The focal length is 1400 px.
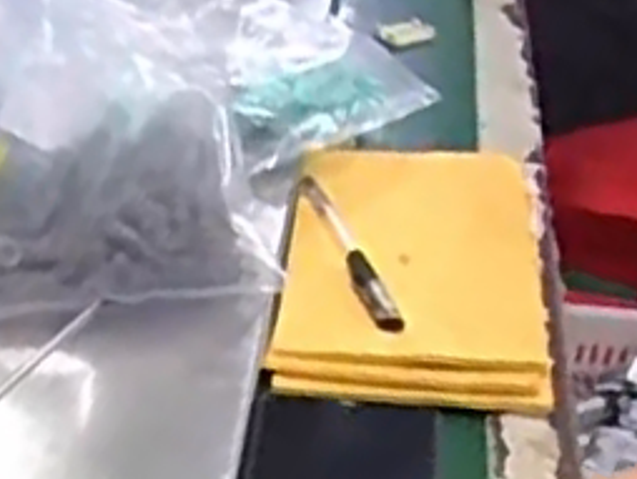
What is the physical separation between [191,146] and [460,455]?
0.196 metres

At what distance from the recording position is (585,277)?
2042 millimetres

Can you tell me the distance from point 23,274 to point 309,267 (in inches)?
6.28

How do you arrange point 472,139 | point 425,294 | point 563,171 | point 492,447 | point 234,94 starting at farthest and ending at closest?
point 563,171, point 472,139, point 234,94, point 425,294, point 492,447

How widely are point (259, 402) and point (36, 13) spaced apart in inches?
9.96

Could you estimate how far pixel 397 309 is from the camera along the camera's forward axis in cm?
66.3

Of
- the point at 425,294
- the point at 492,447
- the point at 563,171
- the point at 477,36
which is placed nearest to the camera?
the point at 492,447

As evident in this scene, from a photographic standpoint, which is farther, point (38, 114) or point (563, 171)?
point (563, 171)

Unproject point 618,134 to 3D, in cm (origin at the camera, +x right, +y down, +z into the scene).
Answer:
(34.5, -12.1, 160.1)

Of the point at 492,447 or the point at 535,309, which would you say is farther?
the point at 535,309

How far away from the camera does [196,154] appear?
0.666 meters

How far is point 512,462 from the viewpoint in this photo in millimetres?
592

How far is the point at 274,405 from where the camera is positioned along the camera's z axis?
0.614 m

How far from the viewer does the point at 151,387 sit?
1.999ft

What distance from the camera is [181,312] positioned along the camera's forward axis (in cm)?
63.9

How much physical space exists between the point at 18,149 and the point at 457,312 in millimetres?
229

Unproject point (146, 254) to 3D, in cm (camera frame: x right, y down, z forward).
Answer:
(-7.8, 0.7, 64.0)

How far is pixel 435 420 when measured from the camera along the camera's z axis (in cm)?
60.5

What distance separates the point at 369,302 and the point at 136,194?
0.412ft

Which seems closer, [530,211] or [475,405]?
[475,405]

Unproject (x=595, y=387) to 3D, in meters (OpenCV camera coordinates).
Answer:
(0.306, 0.164, 1.536)

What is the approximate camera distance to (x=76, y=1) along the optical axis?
72.2cm

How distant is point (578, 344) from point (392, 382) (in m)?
1.043
